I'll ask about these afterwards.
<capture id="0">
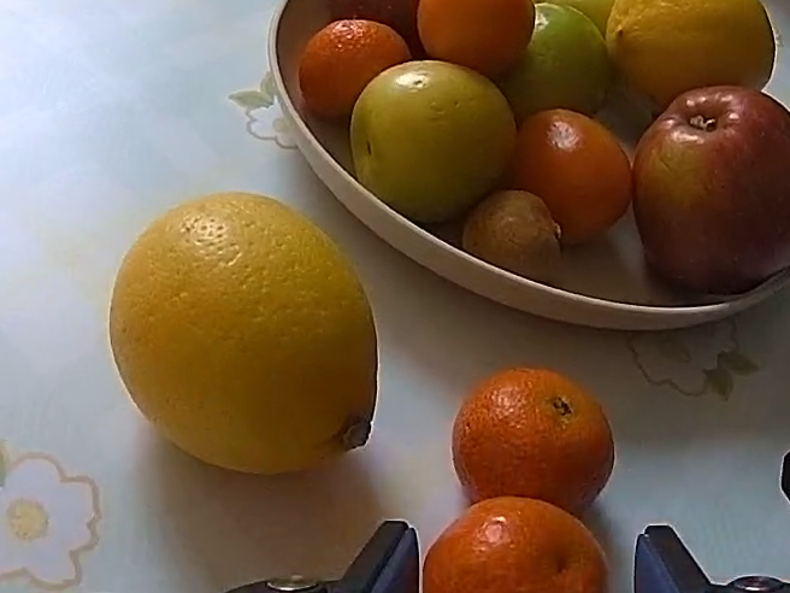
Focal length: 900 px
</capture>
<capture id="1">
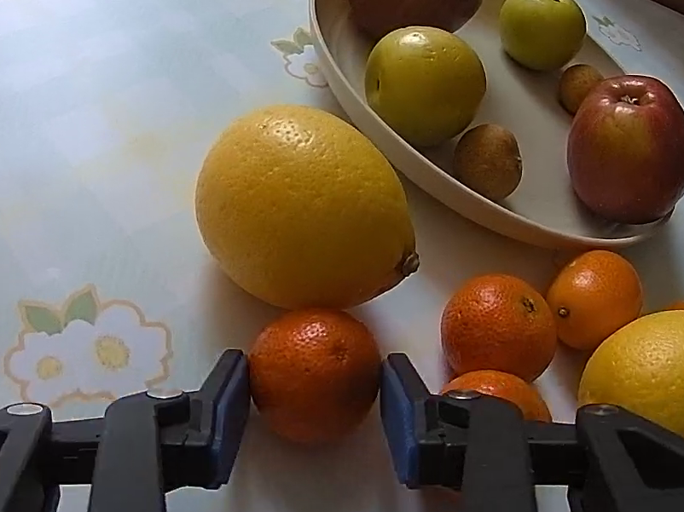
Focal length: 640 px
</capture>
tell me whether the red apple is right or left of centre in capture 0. right
